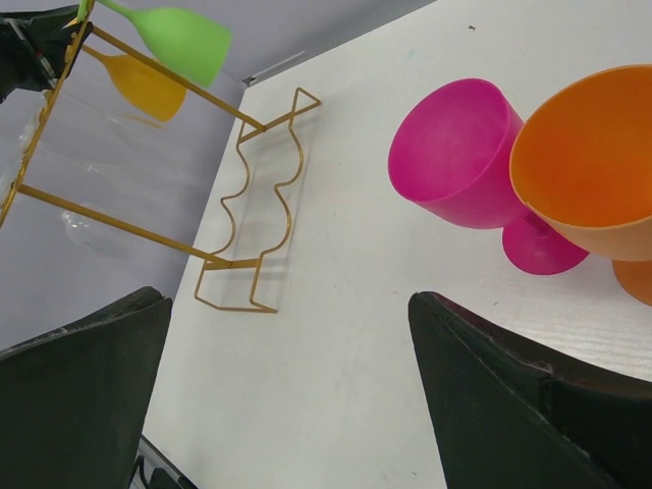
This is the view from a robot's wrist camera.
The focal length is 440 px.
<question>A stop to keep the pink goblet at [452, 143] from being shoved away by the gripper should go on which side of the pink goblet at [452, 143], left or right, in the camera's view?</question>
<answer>right</answer>
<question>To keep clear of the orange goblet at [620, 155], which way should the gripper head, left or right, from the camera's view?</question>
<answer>left</answer>
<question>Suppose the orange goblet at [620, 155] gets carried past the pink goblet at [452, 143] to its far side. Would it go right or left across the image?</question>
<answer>left</answer>
